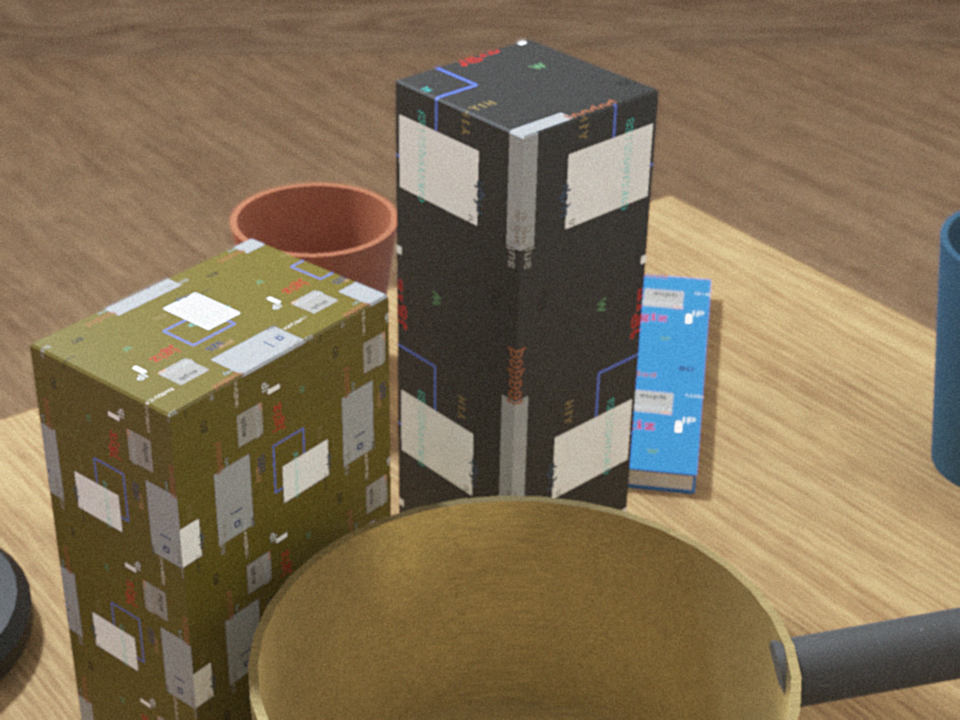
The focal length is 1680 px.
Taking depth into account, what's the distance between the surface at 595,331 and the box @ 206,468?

about 18 centimetres

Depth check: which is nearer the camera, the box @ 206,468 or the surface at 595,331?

the box @ 206,468

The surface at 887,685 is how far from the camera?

about 52 centimetres

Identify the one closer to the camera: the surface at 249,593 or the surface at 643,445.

the surface at 249,593

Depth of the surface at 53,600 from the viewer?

about 69 centimetres

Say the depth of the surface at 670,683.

about 60 centimetres

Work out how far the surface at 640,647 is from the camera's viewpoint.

about 61 centimetres

